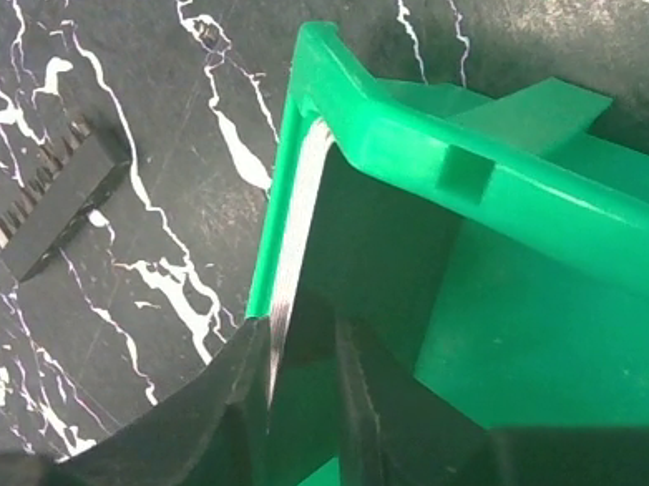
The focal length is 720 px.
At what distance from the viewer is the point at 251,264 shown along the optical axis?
0.223 meters

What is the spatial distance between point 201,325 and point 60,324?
7.1 cm

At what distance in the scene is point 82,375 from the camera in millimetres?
280

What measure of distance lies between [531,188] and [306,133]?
0.145ft

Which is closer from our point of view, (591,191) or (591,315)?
(591,191)

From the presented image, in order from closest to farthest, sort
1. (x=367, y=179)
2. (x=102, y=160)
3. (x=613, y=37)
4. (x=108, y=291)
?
(x=367, y=179)
(x=613, y=37)
(x=102, y=160)
(x=108, y=291)

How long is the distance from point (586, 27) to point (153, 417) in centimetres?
12.4

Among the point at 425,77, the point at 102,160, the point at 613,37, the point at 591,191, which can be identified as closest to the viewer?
the point at 591,191

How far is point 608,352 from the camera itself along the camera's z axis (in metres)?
0.170

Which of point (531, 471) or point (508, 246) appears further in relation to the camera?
point (508, 246)

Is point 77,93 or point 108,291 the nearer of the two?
point 77,93

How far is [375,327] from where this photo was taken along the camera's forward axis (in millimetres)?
162

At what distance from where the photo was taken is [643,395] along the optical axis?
170mm

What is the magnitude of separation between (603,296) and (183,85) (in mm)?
131

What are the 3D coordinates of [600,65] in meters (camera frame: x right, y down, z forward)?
(0.061, -0.039, 0.159)

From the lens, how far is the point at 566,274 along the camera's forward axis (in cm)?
16.8

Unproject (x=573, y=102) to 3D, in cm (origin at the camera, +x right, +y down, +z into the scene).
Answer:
(5.2, -2.9, 15.0)

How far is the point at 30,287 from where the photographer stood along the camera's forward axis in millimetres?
279

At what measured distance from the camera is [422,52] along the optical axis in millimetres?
177

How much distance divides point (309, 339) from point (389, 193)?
0.032m

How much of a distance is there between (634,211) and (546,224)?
1.1cm

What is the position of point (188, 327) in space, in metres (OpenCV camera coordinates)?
(-0.046, 0.029, 0.244)

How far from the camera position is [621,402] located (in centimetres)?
17.3
